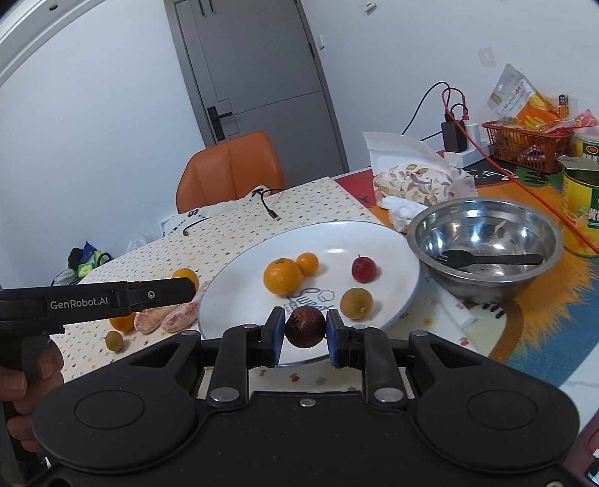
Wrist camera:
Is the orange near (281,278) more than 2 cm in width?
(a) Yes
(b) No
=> (a) Yes
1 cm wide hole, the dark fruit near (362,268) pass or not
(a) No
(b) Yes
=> (a) No
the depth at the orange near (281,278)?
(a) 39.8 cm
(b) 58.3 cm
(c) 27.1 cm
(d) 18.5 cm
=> (c) 27.1 cm
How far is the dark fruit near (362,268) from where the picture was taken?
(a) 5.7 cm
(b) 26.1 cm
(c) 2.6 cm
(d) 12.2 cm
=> (b) 26.1 cm
